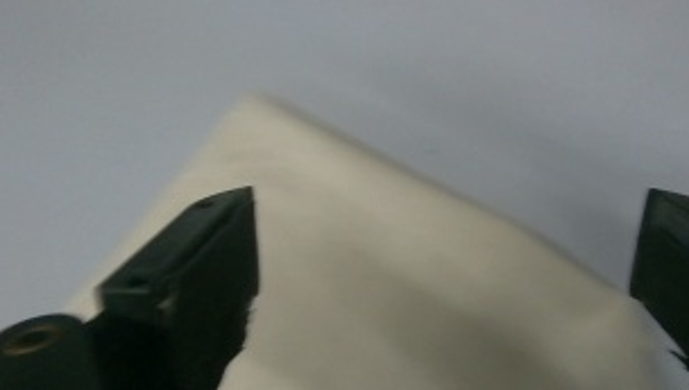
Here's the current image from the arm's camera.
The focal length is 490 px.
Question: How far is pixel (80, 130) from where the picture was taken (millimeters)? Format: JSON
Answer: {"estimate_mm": 210}

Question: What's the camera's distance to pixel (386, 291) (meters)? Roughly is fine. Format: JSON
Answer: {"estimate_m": 0.15}

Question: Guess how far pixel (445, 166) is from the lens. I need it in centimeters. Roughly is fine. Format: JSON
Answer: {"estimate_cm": 17}

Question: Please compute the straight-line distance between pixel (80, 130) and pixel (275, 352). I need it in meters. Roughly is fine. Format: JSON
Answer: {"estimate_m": 0.13}

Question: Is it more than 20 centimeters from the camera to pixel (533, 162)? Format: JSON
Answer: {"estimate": false}

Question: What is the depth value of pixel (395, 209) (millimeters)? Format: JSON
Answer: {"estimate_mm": 163}

